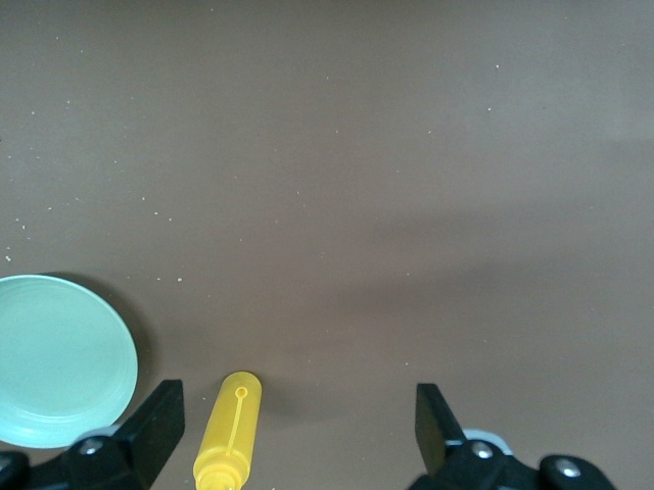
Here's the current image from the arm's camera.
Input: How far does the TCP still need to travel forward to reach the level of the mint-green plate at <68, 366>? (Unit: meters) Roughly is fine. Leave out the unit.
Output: 0.27
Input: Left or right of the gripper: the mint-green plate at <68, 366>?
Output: left
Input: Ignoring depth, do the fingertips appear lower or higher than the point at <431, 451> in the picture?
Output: higher
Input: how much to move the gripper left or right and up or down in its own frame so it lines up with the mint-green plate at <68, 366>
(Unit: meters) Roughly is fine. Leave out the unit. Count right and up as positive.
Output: -0.28, -0.11
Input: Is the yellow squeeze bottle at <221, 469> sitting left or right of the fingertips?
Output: left
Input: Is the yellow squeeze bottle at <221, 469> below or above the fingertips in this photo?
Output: below
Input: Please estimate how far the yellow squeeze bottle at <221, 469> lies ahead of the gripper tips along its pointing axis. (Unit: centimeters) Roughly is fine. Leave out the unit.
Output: 15
